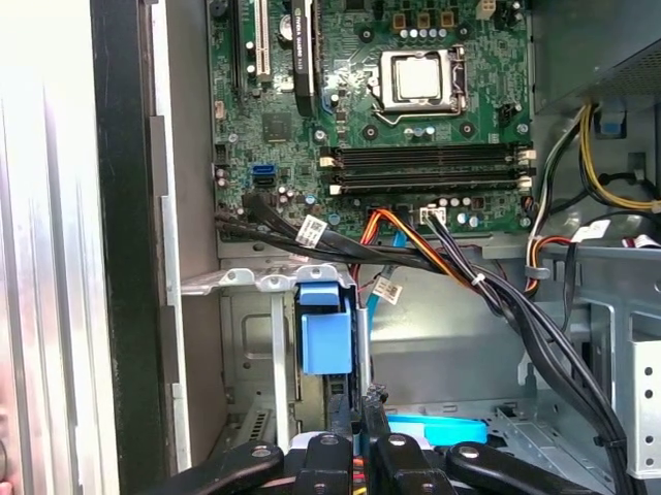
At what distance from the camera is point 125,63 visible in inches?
6.08

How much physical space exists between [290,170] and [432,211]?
0.363ft

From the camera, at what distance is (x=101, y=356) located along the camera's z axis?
1.089ft

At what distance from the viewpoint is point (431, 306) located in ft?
1.108

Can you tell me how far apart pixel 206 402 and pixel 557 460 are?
229mm

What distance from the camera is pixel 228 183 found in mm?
311

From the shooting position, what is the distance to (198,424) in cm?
24.1

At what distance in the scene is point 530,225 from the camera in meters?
0.319

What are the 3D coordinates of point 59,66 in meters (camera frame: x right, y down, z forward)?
(-0.218, -0.149, 0.325)

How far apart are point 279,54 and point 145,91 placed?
0.585 feet

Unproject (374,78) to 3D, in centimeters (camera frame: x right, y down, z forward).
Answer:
(3.3, -13.3, 31.1)

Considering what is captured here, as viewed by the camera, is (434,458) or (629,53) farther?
(629,53)

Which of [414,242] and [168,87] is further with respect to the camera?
[414,242]

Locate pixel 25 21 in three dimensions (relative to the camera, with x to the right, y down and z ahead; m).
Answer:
(-0.244, -0.185, 0.323)

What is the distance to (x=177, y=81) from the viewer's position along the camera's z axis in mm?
235

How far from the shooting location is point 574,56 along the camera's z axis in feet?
0.898

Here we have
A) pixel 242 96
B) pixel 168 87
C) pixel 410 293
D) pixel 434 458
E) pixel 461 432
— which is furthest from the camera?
pixel 410 293

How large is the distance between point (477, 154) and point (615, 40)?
104mm

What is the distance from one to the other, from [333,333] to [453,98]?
8.90 inches

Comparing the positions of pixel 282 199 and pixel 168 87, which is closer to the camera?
pixel 168 87

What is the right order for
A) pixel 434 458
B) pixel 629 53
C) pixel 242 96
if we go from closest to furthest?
pixel 434 458 < pixel 629 53 < pixel 242 96

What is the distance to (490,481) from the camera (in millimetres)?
99

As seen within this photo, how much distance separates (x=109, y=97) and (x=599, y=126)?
1.154 ft
